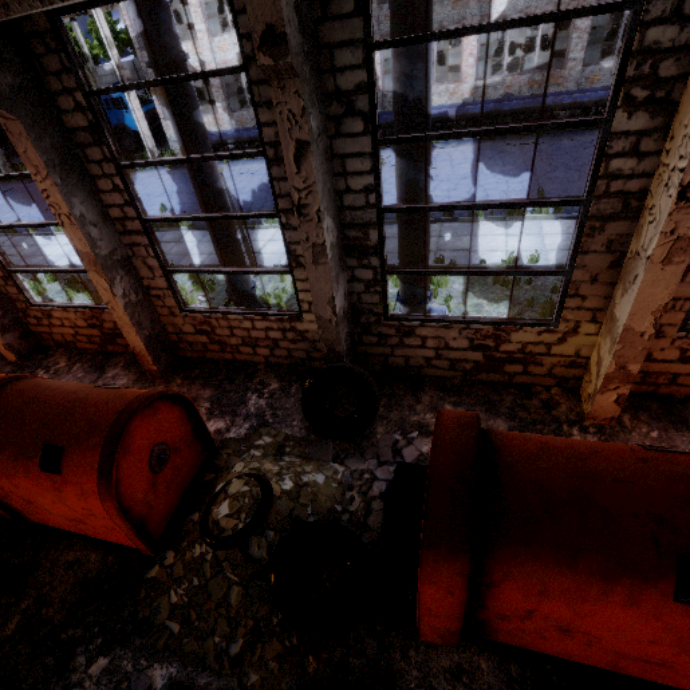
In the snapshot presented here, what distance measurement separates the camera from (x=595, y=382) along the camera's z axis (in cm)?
720

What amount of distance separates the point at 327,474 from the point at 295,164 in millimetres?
4707

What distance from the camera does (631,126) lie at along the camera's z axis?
5.50 meters

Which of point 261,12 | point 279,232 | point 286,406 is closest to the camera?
point 261,12

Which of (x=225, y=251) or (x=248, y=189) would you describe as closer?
(x=225, y=251)

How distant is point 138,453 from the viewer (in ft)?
19.5

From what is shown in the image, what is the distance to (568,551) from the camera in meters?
4.04

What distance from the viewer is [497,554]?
418cm

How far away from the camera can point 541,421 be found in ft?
24.9

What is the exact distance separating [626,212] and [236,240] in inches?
269

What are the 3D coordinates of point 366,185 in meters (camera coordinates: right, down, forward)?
(0.29, -2.35, 6.63)

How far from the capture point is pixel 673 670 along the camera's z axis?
431 cm

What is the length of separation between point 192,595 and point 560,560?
4.78 m

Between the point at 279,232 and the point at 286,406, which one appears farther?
the point at 279,232

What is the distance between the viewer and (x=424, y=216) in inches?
308

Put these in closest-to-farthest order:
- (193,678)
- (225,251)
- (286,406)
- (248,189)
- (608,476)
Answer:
(608,476) → (193,678) → (286,406) → (225,251) → (248,189)

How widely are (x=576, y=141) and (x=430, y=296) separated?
15.1 m

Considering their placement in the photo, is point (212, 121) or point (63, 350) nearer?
point (63, 350)

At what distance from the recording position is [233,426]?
833cm

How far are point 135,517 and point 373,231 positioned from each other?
5694 millimetres

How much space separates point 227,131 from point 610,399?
81.9 ft

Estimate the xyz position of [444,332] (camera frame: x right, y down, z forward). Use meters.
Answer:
(1.77, -0.19, 7.98)

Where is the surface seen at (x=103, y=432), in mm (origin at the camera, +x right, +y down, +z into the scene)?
(-3352, 1211, 5639)
